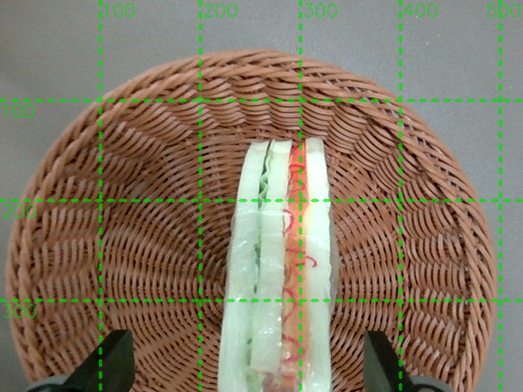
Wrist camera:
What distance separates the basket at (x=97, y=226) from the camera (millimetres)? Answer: 274 millimetres
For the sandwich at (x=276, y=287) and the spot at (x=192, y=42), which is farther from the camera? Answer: The spot at (x=192, y=42)
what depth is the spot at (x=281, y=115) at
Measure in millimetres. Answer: 249 millimetres
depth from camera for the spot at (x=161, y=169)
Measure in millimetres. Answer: 272 millimetres
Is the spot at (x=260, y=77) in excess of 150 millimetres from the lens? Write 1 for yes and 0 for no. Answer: 1
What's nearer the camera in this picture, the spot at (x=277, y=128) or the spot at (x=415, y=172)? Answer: The spot at (x=415, y=172)
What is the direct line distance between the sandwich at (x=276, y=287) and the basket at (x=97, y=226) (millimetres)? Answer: 154 millimetres
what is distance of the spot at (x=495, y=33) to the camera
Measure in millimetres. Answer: 259 millimetres
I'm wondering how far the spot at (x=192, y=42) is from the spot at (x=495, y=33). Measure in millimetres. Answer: 204 millimetres
